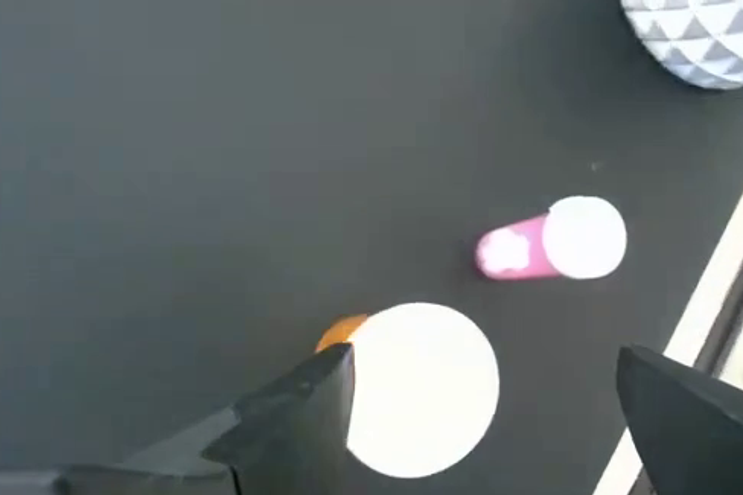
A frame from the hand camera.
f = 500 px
Is the separation between the white cap at x=583, y=236 and the tool tip below 30 millimeters? Answer yes or no.
no
